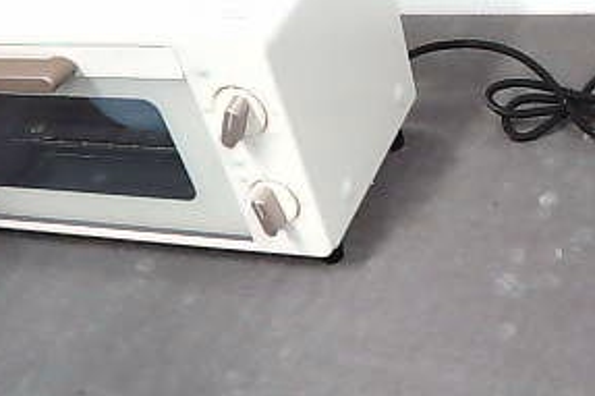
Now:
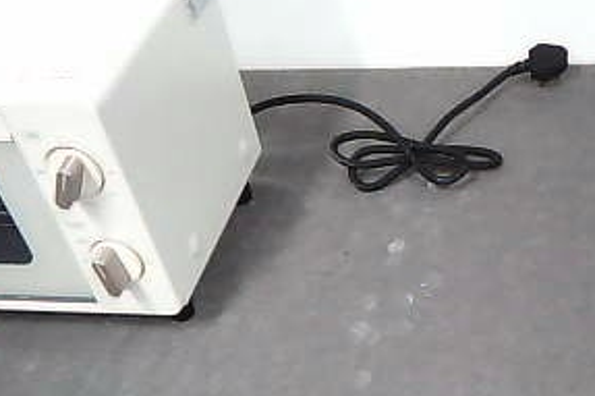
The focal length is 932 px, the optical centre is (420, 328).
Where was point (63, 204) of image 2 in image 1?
[227, 142]
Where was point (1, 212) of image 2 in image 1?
[168, 148]
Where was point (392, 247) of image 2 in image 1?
[543, 200]
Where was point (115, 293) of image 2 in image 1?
[270, 232]
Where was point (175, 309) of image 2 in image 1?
[325, 252]
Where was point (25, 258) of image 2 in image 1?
[189, 194]
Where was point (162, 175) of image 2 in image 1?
[322, 117]
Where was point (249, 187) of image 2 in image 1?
[402, 133]
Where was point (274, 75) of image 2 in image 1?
[434, 20]
